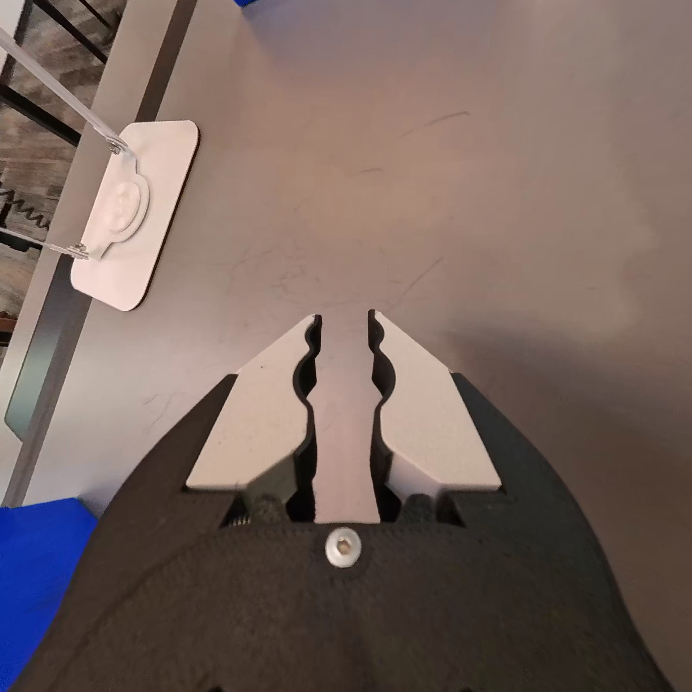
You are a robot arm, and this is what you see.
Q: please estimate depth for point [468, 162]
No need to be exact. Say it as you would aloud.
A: Twenty centimetres
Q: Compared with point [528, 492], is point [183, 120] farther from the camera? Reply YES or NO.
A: YES
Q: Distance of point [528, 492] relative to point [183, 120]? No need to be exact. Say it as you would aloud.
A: Forty-six centimetres
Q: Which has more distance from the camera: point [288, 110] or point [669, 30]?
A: Point [288, 110]
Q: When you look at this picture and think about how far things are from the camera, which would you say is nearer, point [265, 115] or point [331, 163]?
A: Point [331, 163]
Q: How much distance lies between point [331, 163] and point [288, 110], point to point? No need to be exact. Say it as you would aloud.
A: Eight centimetres
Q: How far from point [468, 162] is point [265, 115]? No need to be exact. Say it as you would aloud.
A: Twenty-one centimetres
